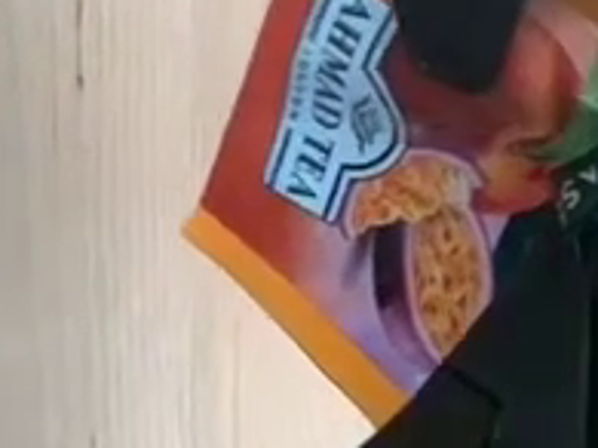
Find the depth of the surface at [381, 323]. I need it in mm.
124 millimetres
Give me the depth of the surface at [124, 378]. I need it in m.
0.230 metres
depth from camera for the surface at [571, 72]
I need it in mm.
109 millimetres
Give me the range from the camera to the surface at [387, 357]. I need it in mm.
124 millimetres
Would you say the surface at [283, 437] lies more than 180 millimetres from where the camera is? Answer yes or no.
yes
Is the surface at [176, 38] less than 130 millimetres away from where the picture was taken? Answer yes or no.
no
